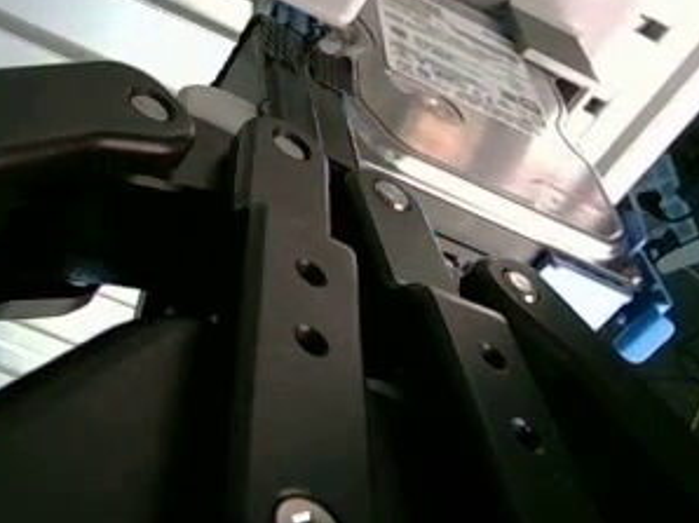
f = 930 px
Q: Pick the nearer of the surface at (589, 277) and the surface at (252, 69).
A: the surface at (252, 69)
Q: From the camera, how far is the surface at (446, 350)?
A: 0.097 meters
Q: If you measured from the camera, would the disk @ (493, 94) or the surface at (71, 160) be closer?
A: the surface at (71, 160)
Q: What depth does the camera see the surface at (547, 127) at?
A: 0.299 meters
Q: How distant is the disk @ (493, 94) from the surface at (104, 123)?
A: 0.211 meters
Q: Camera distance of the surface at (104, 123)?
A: 0.102 meters
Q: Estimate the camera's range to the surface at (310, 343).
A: 0.089 meters
